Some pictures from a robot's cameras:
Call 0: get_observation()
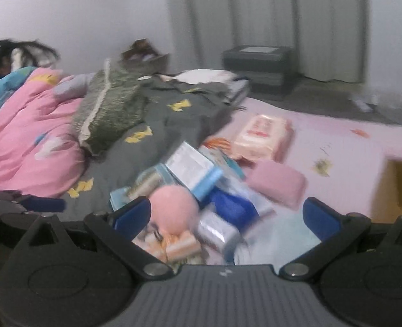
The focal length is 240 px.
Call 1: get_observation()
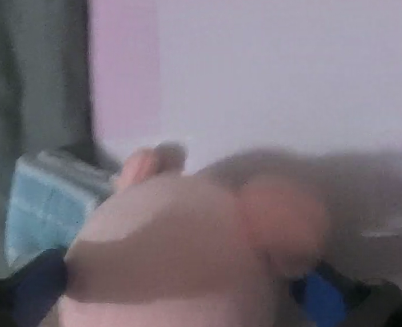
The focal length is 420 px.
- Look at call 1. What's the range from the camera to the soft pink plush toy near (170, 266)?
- around 11 cm
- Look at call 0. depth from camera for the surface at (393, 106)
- around 133 cm
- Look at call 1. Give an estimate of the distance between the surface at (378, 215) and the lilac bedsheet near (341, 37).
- around 6 cm
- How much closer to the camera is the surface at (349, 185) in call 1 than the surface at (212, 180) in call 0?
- 27 cm
